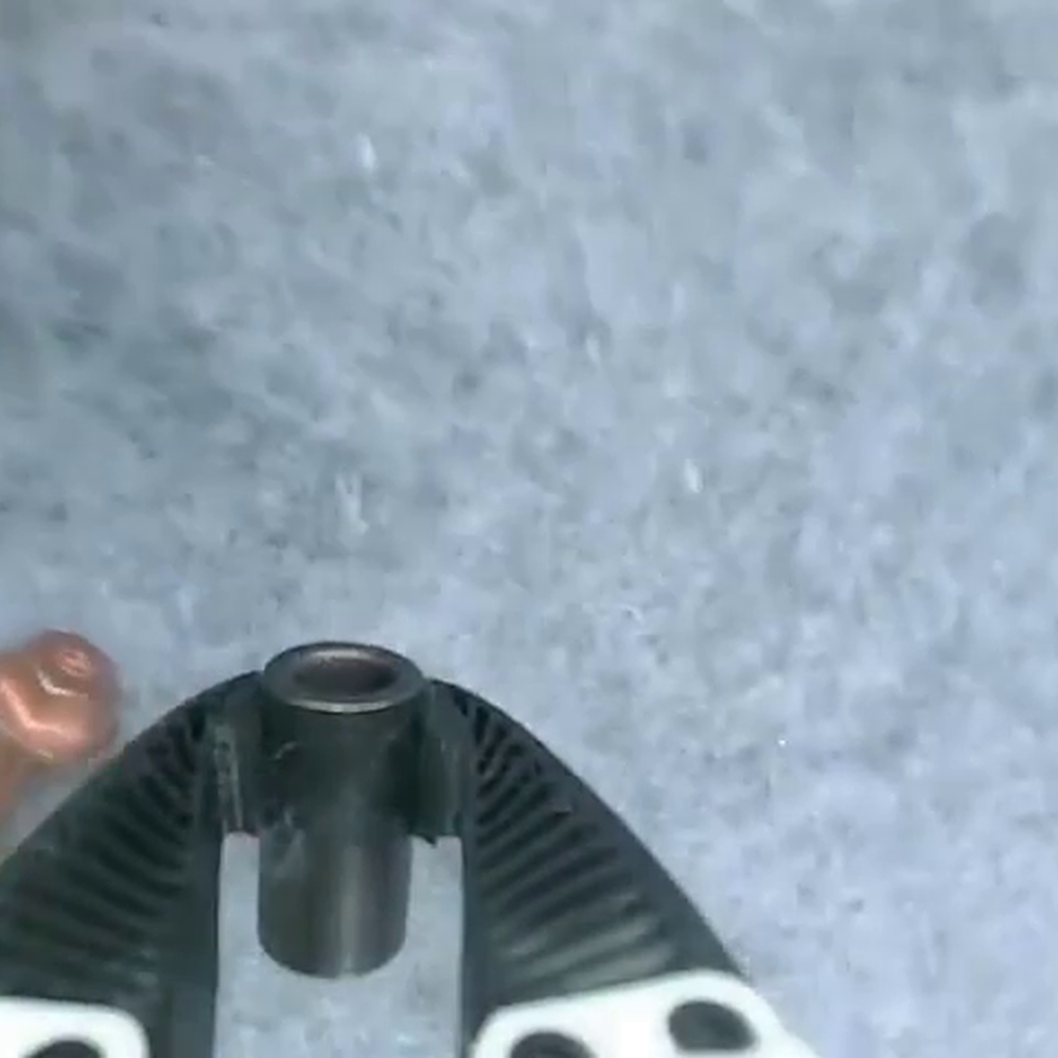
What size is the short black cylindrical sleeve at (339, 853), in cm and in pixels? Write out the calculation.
Physical size ~ 4.0 cm
Endpoints: (337, 975), (344, 645)
Size in the image = sqrt((344 - 337)**2 + (975 - 645)**2) = 330 px
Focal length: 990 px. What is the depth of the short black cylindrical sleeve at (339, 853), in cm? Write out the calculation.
Depth = focal length * physical size / size in the image = 990 * 4.0 / 330 = 12.0 cm
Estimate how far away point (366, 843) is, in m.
0.117
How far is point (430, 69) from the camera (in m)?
0.129
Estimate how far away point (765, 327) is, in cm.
13.5
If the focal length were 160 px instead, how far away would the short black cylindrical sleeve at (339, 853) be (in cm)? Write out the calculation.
Depth = focal length * physical size / size in the image = 160 * 4.0 / 330 = 1.9 cm
